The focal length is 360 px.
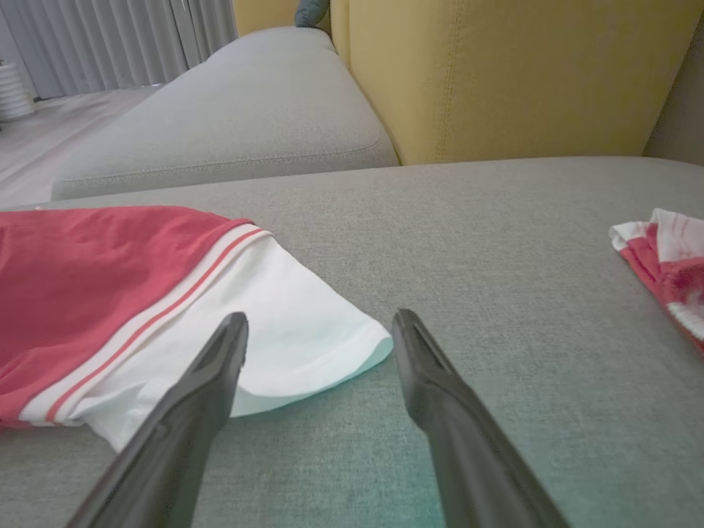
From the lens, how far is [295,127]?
56.5 centimetres

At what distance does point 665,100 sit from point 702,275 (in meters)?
0.462

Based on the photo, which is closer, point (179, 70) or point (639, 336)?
point (639, 336)

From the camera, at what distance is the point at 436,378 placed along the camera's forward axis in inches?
3.22

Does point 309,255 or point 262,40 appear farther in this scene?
point 262,40

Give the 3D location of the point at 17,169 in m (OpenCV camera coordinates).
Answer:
(-1.617, -0.466, 1.598)

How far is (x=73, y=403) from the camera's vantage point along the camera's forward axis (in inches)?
5.05

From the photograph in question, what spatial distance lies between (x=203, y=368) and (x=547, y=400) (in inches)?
5.25

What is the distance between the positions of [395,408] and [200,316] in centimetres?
10.3

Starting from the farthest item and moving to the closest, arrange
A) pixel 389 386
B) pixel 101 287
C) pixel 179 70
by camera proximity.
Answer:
1. pixel 179 70
2. pixel 101 287
3. pixel 389 386

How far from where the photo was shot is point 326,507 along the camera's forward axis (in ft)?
0.377

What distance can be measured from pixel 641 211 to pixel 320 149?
38.8 centimetres

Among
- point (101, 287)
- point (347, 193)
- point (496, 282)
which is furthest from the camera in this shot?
point (347, 193)

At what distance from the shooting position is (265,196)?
1.023 ft

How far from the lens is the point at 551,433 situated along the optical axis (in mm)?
136

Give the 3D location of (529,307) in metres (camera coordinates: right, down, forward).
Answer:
(0.088, 0.022, 0.188)

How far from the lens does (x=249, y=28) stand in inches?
93.37

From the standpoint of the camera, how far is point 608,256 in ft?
0.739

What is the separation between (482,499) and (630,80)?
22.16 inches

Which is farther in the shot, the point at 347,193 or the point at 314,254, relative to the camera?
the point at 347,193

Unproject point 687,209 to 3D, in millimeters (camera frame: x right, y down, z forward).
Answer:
(243, -39, 281)

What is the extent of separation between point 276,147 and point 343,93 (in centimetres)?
27.9

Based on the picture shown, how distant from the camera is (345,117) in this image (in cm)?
60.7
